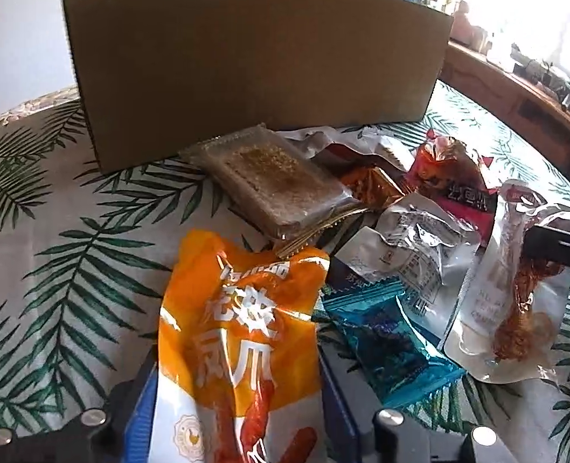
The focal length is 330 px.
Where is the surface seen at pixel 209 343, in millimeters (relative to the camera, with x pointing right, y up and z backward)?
(-26, -39, -109)

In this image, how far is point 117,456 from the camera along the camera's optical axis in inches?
2.21

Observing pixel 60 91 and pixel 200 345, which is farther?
pixel 60 91

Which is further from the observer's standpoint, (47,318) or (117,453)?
(47,318)

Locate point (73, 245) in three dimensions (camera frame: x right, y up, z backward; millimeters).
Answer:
(-111, -5, -150)

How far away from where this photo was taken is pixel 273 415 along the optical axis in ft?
0.323

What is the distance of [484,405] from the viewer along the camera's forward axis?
0.387ft

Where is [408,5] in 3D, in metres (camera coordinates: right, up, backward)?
(0.100, 0.176, -0.200)

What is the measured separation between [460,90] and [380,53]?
4.216 ft

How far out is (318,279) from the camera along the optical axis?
14.2 cm

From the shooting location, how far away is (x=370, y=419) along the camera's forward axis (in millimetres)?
74

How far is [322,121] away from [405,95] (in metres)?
0.093

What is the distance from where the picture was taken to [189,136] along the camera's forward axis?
0.676 feet

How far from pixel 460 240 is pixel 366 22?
16.0 centimetres

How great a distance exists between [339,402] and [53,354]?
116 millimetres

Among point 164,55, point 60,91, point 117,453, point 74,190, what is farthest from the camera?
point 60,91

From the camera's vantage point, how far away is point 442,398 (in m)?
0.120

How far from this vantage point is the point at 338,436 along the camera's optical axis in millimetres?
79

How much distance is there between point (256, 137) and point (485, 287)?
0.530 feet

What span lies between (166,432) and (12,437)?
0.158 feet

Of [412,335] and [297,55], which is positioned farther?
[297,55]

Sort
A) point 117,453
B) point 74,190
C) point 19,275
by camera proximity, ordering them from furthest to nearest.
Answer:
point 74,190 → point 19,275 → point 117,453

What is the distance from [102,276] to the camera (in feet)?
0.457
